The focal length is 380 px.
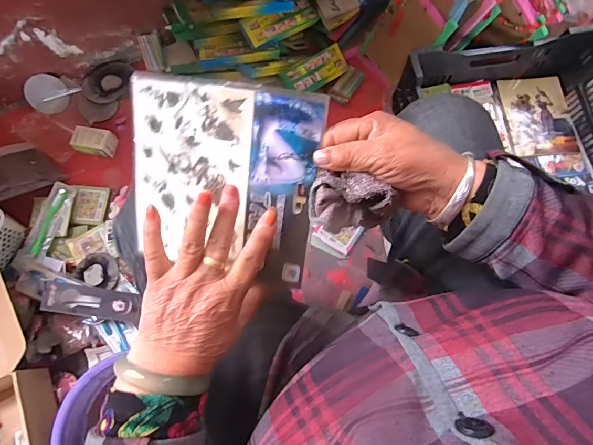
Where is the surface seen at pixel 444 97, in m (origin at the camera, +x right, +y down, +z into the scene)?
(0.167, -0.141, 0.434)

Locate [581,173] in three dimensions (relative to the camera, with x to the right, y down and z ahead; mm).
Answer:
(613, -106, 829)

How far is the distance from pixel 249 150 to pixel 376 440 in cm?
22.1

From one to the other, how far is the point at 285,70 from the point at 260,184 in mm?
664

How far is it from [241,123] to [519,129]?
2.602ft

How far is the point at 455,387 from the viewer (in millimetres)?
218

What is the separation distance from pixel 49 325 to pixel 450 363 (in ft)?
2.771

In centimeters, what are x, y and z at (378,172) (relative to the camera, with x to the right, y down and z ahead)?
(6.3, -3.9, 29.6)

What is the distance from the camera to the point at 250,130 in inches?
12.21

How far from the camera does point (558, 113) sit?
873 mm

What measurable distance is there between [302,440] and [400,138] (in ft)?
0.718

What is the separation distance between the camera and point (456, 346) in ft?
0.800

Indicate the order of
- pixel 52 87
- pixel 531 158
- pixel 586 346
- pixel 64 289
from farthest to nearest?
pixel 52 87
pixel 531 158
pixel 64 289
pixel 586 346

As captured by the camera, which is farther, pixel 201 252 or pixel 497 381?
pixel 201 252

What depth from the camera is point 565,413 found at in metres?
0.191

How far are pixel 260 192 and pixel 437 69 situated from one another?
2.333ft

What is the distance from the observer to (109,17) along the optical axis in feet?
2.917

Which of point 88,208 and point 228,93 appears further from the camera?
point 88,208

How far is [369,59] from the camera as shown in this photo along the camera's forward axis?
38.20 inches

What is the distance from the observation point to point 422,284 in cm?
42.1

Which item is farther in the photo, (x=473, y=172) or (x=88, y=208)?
(x=88, y=208)

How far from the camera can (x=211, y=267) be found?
0.300 metres

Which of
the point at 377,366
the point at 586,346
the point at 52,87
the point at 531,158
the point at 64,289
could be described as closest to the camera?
the point at 586,346
